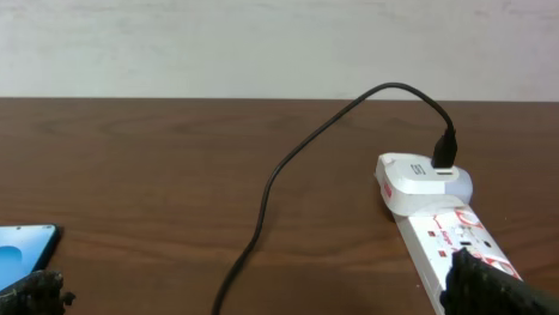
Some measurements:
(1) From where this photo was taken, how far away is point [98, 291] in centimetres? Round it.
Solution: Approximately 29 centimeters.
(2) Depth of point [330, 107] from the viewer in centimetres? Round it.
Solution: Approximately 60 centimeters.
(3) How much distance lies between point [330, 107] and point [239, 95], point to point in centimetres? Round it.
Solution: Approximately 14 centimeters.
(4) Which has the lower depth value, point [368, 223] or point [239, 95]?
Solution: Point [368, 223].
